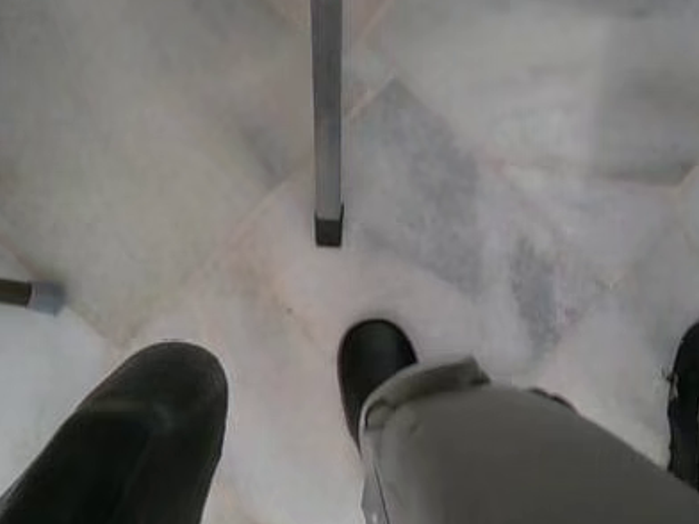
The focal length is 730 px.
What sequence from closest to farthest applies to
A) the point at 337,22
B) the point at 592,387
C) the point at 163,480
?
the point at 163,480 → the point at 337,22 → the point at 592,387

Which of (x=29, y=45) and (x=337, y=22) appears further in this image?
(x=29, y=45)

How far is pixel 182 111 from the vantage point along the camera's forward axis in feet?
2.04

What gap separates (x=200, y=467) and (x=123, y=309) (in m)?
0.55

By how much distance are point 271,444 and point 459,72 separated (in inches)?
13.87

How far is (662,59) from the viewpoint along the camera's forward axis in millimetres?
624

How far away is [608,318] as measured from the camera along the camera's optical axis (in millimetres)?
609

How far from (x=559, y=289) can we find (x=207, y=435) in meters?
0.56

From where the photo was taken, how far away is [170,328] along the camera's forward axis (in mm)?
615

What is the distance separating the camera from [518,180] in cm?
61.8

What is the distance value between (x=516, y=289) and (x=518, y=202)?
0.245 feet

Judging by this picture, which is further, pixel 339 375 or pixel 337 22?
pixel 339 375

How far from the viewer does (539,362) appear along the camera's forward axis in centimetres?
60.8

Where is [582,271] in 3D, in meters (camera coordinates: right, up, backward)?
(0.200, -0.009, -0.613)

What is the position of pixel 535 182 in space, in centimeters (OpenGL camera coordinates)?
(16.0, 6.7, -61.8)

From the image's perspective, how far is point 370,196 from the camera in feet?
2.03

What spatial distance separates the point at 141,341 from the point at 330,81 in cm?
28.1

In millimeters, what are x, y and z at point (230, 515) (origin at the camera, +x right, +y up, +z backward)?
(-99, -214, -606)

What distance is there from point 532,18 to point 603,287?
0.24 meters

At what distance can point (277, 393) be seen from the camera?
0.61m

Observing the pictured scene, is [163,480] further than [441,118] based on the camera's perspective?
No

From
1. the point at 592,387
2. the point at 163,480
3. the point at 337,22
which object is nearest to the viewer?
the point at 163,480

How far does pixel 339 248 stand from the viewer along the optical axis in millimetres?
616
